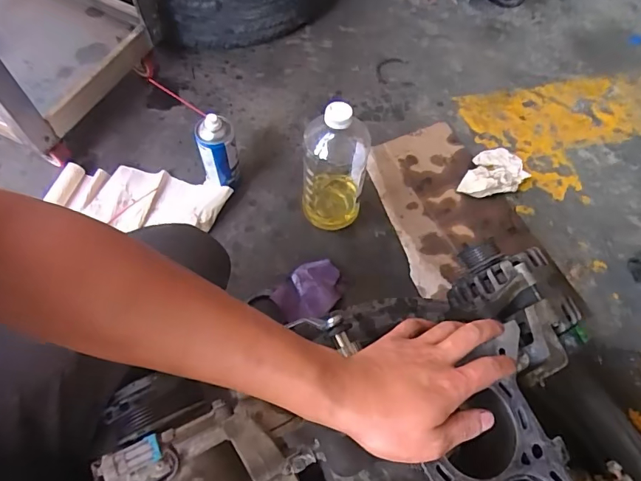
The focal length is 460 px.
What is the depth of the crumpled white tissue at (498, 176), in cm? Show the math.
Edges: (456, 189), (530, 175)
Physical size ≈ 15.5 cm
Apparent size = sqrt((530 - 456)^2 + (189 - 175)^2) = 75 px
Distance from the camera = focal length * physical size / apparent size = 460 * 15.5 / 75 = 95.1 cm
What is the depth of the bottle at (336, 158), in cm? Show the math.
Edges: (337, 101), (335, 230)
Physical size ≈ 22.2 cm
Apparent size = sqrt((337 - 335)^2 + (230 - 101)^2) = 129 px
Distance from the camera = focal length * physical size / apparent size = 460 * 22.2 / 129 = 79.2 cm
